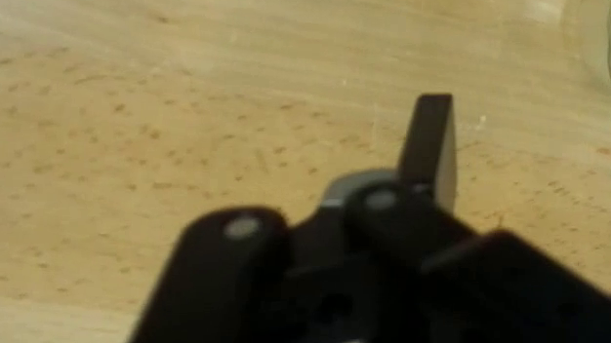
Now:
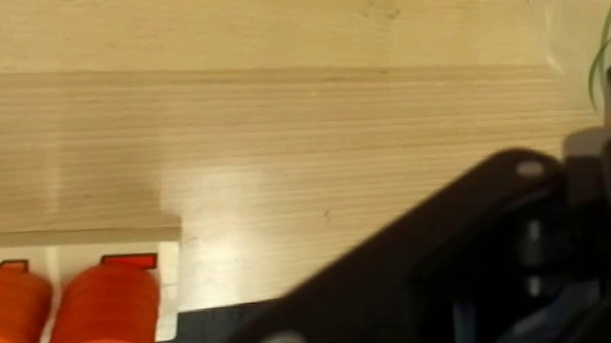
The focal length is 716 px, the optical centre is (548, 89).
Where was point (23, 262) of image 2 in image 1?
out of view
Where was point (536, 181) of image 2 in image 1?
on the gripper
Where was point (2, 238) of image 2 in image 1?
out of view
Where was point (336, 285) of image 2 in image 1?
on the gripper
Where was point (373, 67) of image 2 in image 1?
out of view
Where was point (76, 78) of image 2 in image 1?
out of view
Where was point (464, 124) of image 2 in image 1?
out of view
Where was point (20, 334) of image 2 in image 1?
out of view
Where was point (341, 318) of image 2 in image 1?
on the gripper
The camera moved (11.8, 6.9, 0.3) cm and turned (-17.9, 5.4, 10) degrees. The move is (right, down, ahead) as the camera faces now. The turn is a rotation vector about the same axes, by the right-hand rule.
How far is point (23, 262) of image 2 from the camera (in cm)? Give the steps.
Same point in image 1: out of view, so can't triangulate
Depth ≈ 30.0 cm
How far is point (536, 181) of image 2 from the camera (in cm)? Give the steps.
Same point in image 1: it moves with the camera, so can't triangulate
Depth ≈ 11.5 cm
